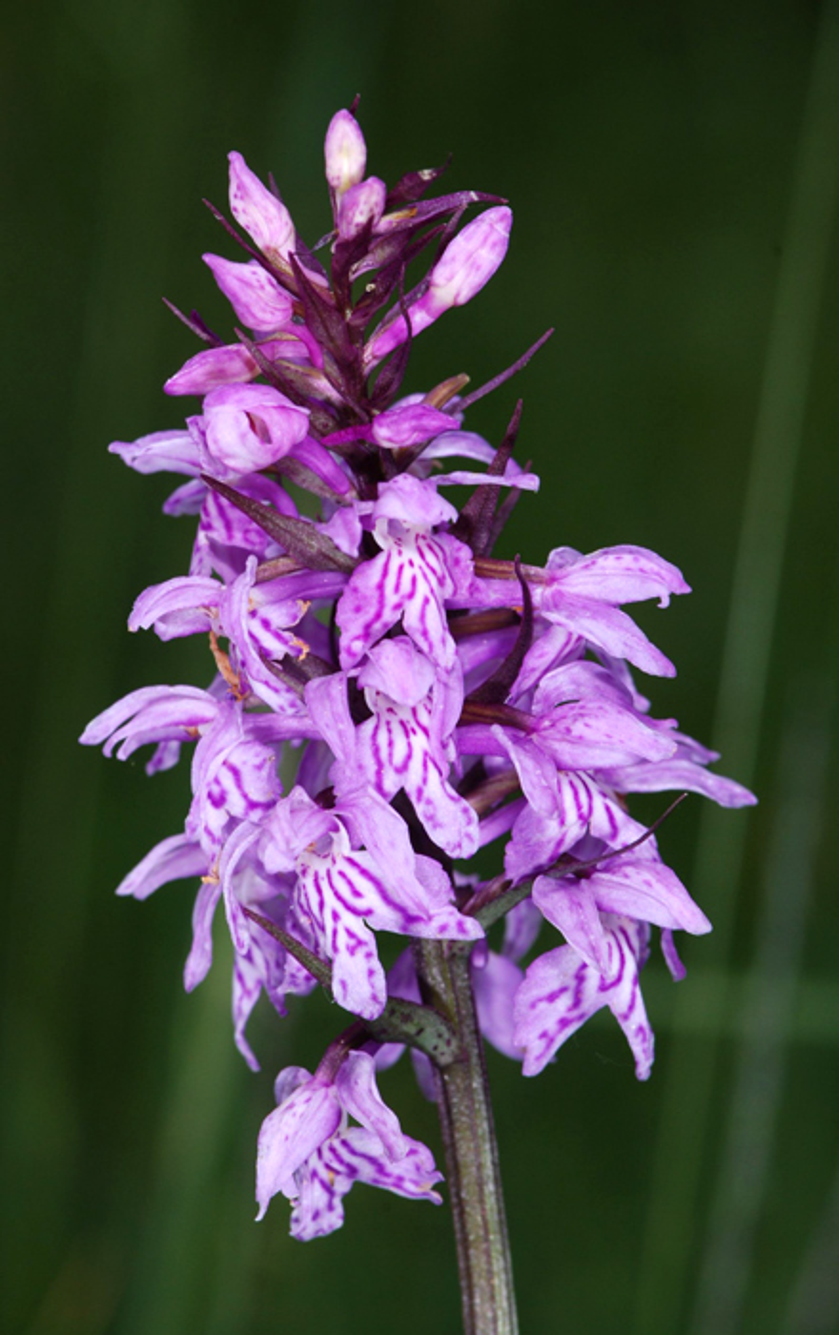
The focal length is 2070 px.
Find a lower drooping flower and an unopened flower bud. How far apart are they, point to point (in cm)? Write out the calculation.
Lower drooping flower: at (336, 1147), depth ≈ 17.0 cm
Unopened flower bud: at (450, 279), depth ≈ 16.5 cm
Offset in the image plane ≈ 7.1 cm
Depth offset = 17.0 − 16.5 = 0.5 cm
Straight-line distance = √(offset in the image plane² + depth offset²) = √(7.1² + 0.5²) = 7.1 cm
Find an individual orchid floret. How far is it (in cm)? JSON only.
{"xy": [359, 887], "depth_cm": 16.0}
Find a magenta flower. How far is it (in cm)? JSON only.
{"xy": [397, 708], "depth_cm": 16.2}
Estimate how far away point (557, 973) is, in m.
0.168
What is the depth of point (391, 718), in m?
0.161
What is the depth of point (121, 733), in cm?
17.7
